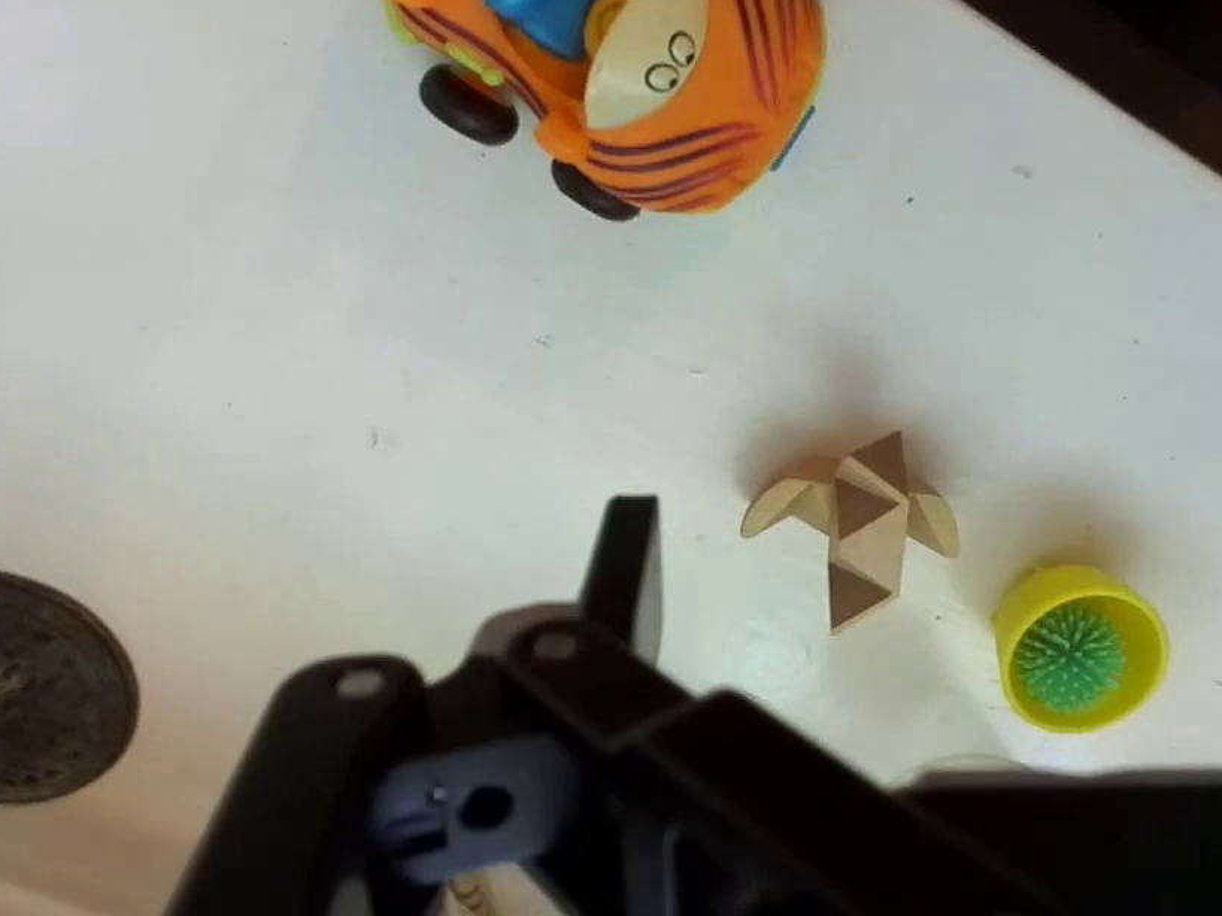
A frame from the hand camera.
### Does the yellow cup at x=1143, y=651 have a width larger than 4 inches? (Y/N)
N

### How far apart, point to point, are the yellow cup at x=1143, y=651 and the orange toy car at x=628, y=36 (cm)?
They're about 25.6 centimetres apart.

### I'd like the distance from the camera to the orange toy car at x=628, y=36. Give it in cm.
It's roughly 25.9 centimetres from the lens.

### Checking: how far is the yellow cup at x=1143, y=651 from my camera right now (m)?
It's 0.365 metres away.

